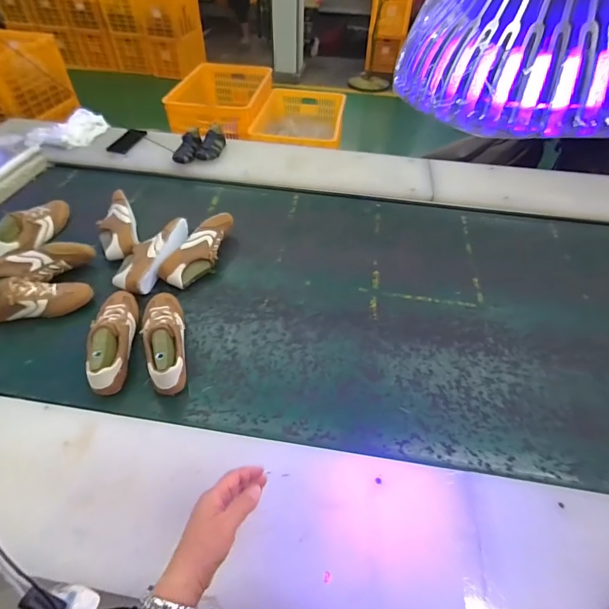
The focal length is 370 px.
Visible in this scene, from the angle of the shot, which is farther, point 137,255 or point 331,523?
point 137,255

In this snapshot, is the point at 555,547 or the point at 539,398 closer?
the point at 555,547

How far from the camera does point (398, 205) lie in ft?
3.927

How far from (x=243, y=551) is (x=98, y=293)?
27.25 inches

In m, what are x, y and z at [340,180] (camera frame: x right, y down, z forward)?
(0.127, -0.441, 1.325)

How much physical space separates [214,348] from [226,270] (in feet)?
0.841

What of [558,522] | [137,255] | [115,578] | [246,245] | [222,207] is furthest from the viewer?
[222,207]

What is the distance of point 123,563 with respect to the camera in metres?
0.531

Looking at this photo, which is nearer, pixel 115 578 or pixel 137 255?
pixel 115 578

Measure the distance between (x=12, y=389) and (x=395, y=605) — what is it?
0.788m

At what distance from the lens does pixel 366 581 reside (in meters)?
0.524

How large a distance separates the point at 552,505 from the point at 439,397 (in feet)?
0.825

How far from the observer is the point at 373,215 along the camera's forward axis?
3.895ft

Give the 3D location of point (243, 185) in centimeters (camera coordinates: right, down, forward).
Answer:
(-21.5, -42.3, 131.7)

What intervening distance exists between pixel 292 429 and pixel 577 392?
1.980 ft

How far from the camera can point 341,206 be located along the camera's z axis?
1.233 metres

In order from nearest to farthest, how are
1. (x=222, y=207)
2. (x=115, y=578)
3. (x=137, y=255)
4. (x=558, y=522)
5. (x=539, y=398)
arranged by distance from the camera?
(x=115, y=578) → (x=558, y=522) → (x=539, y=398) → (x=137, y=255) → (x=222, y=207)

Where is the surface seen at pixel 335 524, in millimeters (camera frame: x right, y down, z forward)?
(47, 335, 566)

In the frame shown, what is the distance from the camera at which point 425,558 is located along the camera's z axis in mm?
546

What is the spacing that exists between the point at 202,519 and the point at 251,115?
1.907 metres

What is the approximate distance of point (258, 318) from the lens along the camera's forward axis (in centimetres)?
89.8

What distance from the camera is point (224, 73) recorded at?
89.75 inches

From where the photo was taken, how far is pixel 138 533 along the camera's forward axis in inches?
22.05
